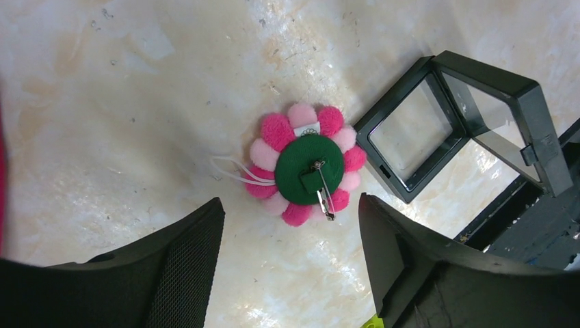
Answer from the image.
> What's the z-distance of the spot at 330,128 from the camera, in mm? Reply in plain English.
In this image, the depth of the spot at 330,128 is roughly 161 millimetres.
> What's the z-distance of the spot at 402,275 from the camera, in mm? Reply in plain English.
In this image, the depth of the spot at 402,275 is roughly 91 millimetres.
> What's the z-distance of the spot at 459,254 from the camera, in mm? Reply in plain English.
In this image, the depth of the spot at 459,254 is roughly 87 millimetres.
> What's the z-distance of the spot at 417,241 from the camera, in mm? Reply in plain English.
In this image, the depth of the spot at 417,241 is roughly 95 millimetres.
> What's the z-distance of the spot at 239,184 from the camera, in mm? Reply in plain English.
In this image, the depth of the spot at 239,184 is roughly 166 millimetres.
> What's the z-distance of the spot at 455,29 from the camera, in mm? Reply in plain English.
In this image, the depth of the spot at 455,29 is roughly 185 millimetres.
